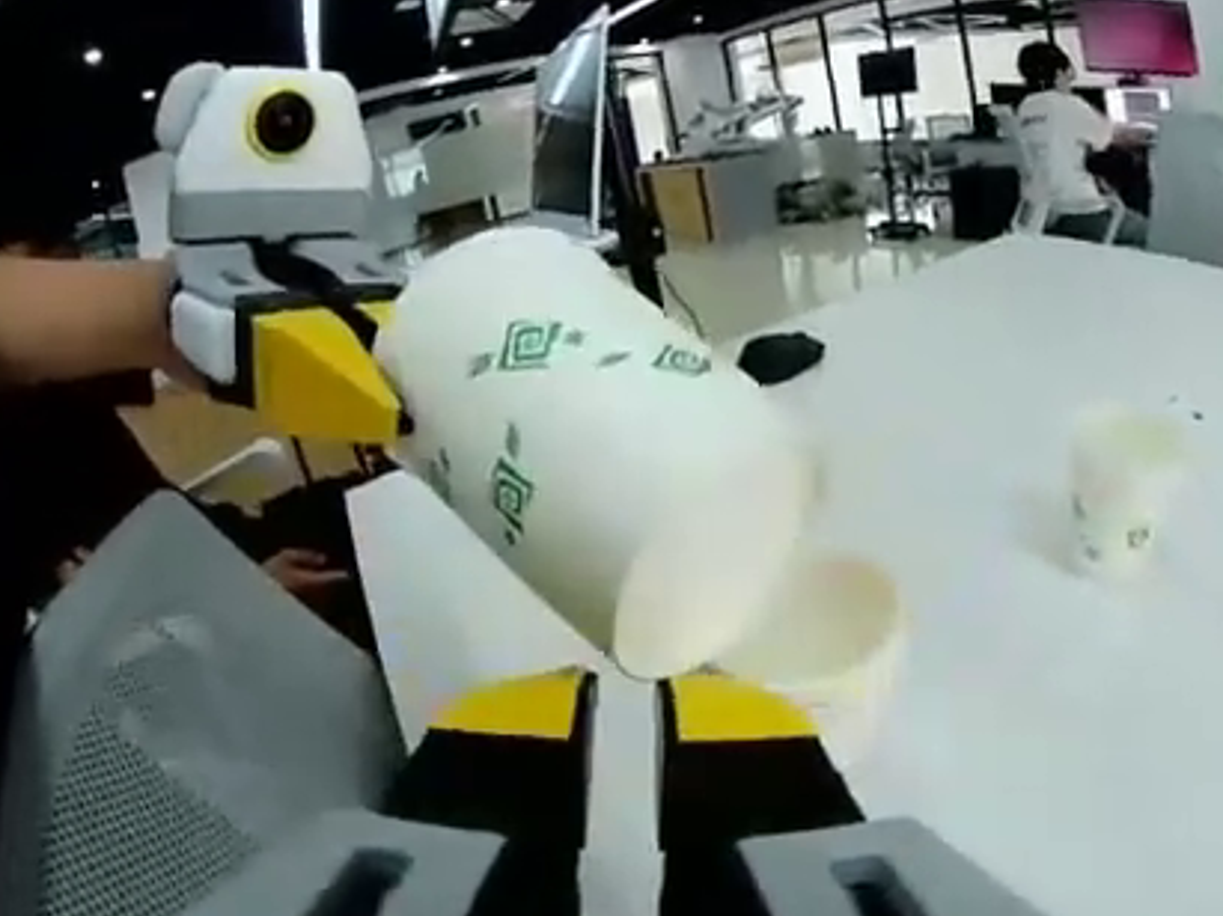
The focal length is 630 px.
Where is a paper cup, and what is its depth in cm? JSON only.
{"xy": [611, 459], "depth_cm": 9.4}
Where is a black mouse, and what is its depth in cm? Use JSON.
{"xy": [772, 361], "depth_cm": 61.8}
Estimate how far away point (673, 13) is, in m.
5.385
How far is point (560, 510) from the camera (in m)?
0.097
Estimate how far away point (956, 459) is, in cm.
41.6
